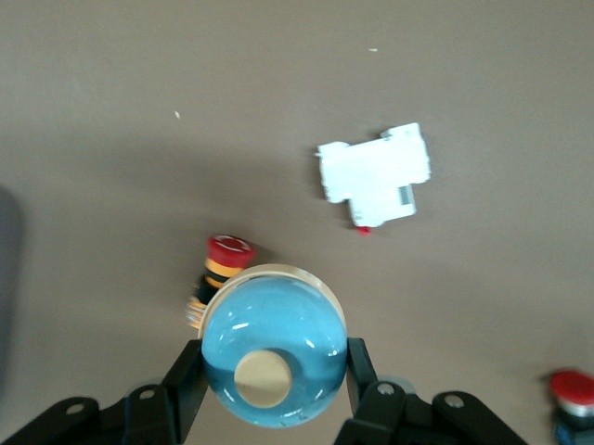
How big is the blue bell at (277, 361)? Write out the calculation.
Physical size ≈ 6.2 cm
Edges: (260, 266), (290, 426)
Size in pixels = √((290 − 260)² + (426 − 266)²) = 163 px
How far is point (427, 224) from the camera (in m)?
0.30
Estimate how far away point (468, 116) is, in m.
0.29
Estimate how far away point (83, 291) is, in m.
0.33
